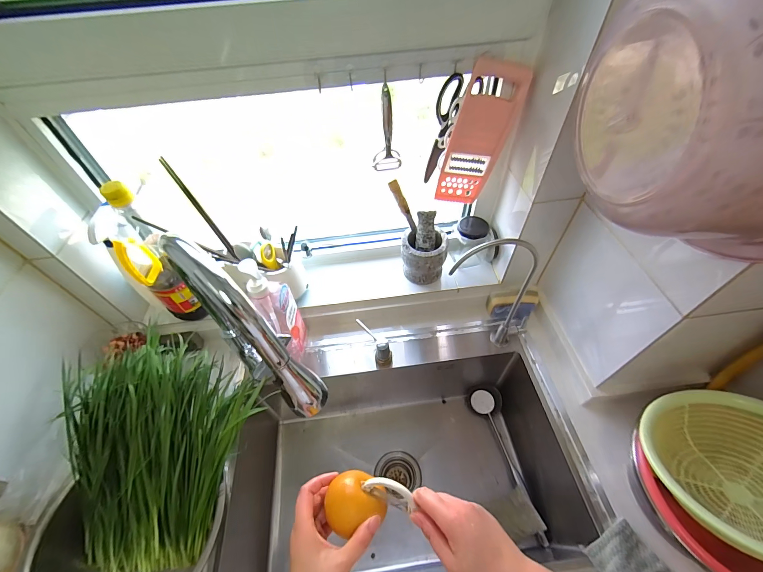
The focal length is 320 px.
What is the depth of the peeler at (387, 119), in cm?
57.9
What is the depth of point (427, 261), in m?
0.691
